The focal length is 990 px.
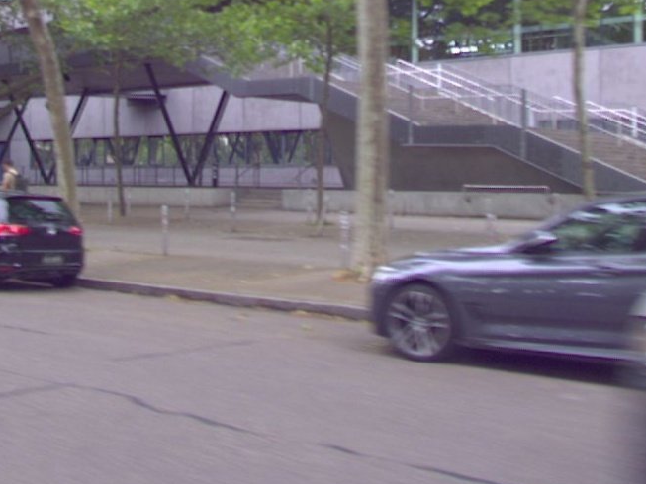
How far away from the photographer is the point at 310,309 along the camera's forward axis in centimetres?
1213

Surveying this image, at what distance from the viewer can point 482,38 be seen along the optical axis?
21.4 meters

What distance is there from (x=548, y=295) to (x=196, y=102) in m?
45.4

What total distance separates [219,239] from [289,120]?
2678 cm

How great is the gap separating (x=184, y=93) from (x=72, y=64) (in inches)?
548

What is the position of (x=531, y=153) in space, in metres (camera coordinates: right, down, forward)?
(5.52, -2.30, 26.52)

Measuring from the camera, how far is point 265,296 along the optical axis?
1279cm

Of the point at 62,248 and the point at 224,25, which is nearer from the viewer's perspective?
the point at 62,248

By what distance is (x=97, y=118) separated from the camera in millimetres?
56988

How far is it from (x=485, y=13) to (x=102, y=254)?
30.3 ft

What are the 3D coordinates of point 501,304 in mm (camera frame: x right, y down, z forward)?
(1410, 474, 8035)

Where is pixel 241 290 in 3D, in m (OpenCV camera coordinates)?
(-1.08, 0.63, 13.21)

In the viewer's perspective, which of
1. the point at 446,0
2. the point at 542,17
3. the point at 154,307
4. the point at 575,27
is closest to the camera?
the point at 154,307

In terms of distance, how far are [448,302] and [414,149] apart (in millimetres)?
22638

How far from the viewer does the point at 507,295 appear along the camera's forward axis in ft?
26.3

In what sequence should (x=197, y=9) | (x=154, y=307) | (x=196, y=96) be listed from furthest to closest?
(x=196, y=96) > (x=197, y=9) > (x=154, y=307)

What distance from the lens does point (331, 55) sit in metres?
25.7

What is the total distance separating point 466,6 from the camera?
78.8 feet

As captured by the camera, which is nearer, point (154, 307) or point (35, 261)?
point (154, 307)

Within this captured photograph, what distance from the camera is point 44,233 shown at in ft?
45.2

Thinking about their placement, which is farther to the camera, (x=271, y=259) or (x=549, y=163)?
(x=549, y=163)

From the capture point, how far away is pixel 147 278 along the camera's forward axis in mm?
14955

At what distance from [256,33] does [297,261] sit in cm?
1122
